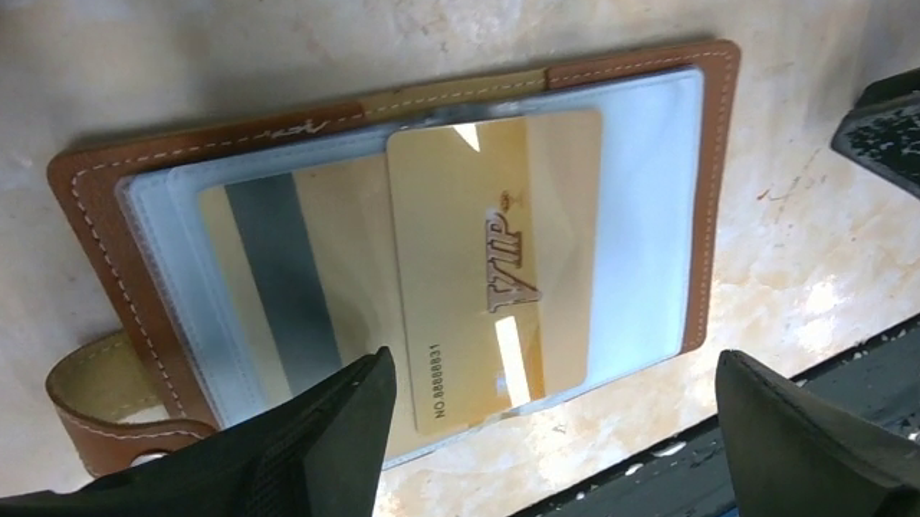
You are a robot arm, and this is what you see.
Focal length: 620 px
Q: To get to the card holder near (97, 171) in this view, which way must the gold card near (495, 178) slide, left or right?
1: left
2: right
A: 1
Q: To line up with the gripper, should the tan strap near (101, 389) travel right or left across the picture?
1: left
2: right
A: 2
Q: If the gripper moves 6 cm forward, will its fingertips overshoot the gold card near (495, 178)?
1: Yes
2: No
A: 1
Q: For moving the tan strap near (101, 389) to the gold card near (495, 178), state the direction in the image: up or down.
1: down
2: up
A: 2
Q: To get the tan strap near (101, 389) to the card holder near (97, 171), which way does it have to go in the frame: down or up?
1: up
2: down
A: 1
